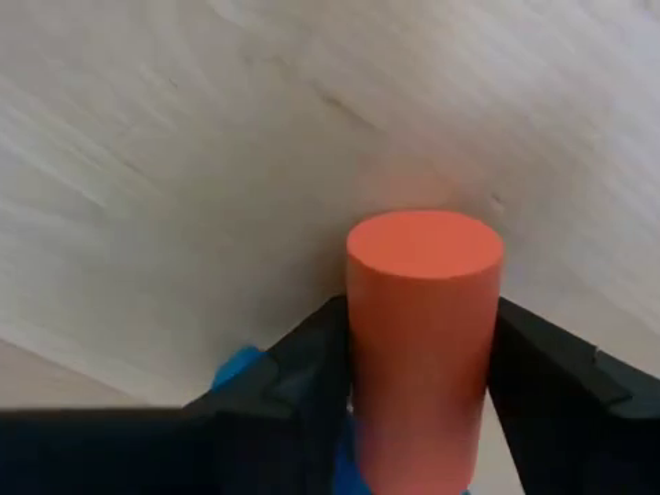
how far away is the spot at pixel (x=656, y=123) from the spot at pixel (x=260, y=374)
Give it in inches.
Answer:
3.6 inches
Report the point-to-point distance between the spot at pixel (x=359, y=409) and the spot at pixel (x=605, y=114). Give it in inches.
Answer:
3.1 inches
Compare the spot at pixel (x=260, y=374) with the spot at pixel (x=512, y=194): which one is closer to the camera?
Answer:
the spot at pixel (x=260, y=374)
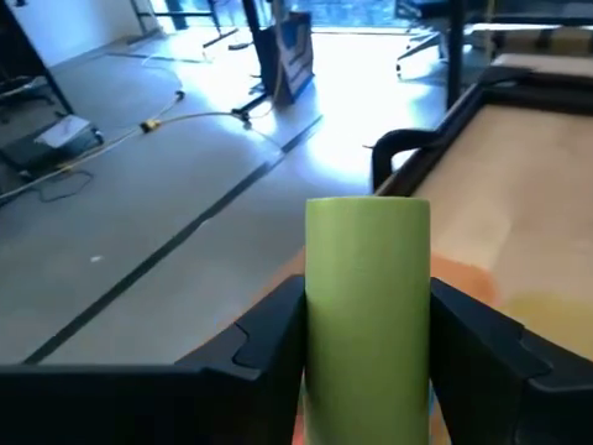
how far away is the spot at pixel (x=53, y=312) from the spot at pixel (x=310, y=221)
Give it in inches.
Answer:
74.8 inches
Report the point-to-point distance between the spot at pixel (x=159, y=279) and the spot at pixel (x=415, y=352). Give it in inches.
Answer:
67.6 inches
Compare the spot at pixel (x=415, y=352) with the spot at pixel (x=53, y=312): which one is closer to the camera?
Answer:
the spot at pixel (x=415, y=352)
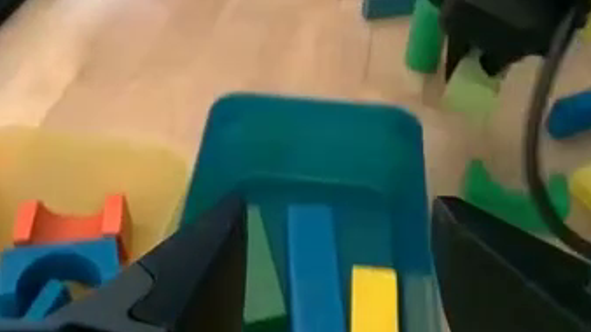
how far away is the spot at pixel (x=139, y=186) from the spot at pixel (x=320, y=203)
Give it in inches.
Answer:
4.6 inches
Report the point-to-point distance between the spot at pixel (x=77, y=242) and the spot at pixel (x=431, y=310). Give it in inches.
Answer:
7.5 inches
Compare the spot at pixel (x=527, y=318) with the spot at pixel (x=139, y=186): which one is closer to the camera?
Answer:
the spot at pixel (x=527, y=318)
